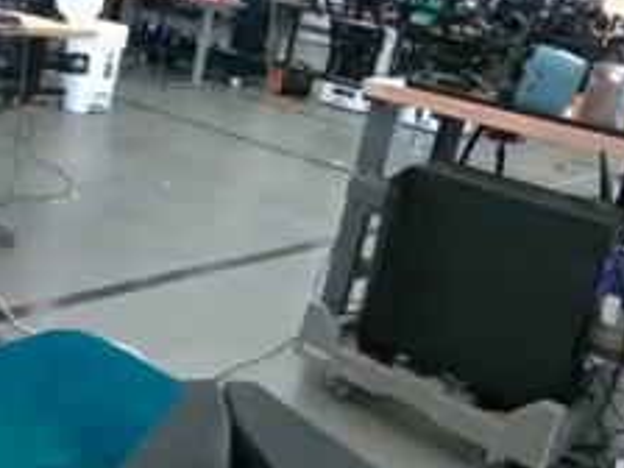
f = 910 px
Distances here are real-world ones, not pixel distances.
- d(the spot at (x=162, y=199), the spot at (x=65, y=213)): 0.583 m.
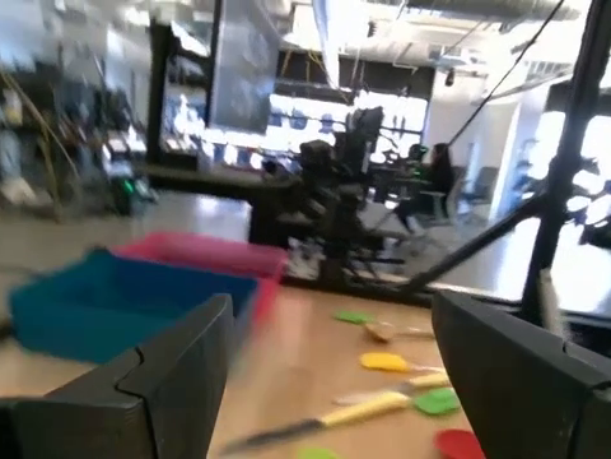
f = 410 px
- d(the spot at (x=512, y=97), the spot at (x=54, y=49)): 5.095 m.
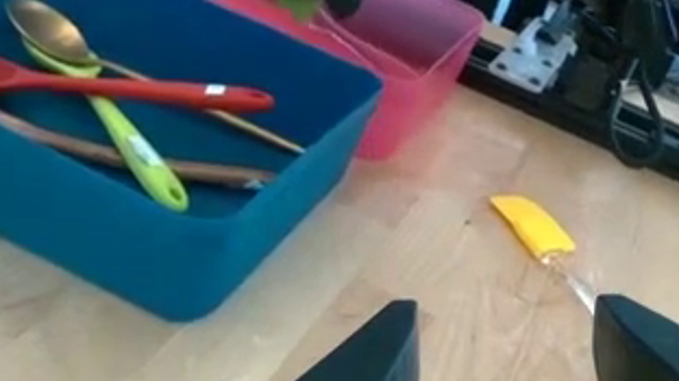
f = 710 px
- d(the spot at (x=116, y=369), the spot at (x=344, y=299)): 0.111 m.
